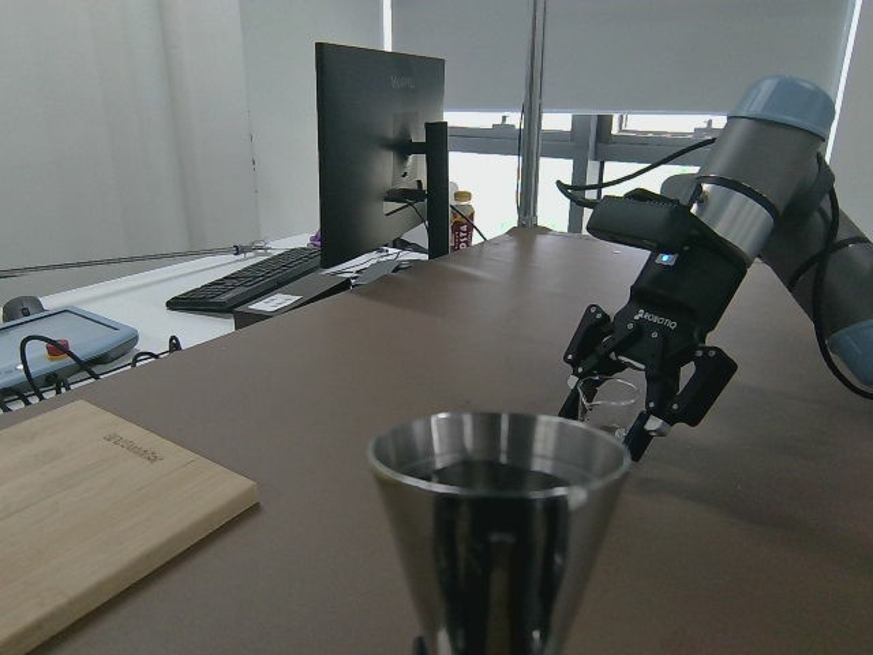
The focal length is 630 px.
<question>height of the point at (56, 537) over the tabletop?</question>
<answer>17 mm</answer>
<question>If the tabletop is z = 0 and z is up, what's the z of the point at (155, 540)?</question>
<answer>17 mm</answer>
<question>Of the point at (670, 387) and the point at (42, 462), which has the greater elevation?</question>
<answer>The point at (670, 387)</answer>
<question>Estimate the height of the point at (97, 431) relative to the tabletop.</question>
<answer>18 mm</answer>
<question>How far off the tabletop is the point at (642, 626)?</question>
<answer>0 mm</answer>
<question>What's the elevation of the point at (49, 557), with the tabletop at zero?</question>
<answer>17 mm</answer>
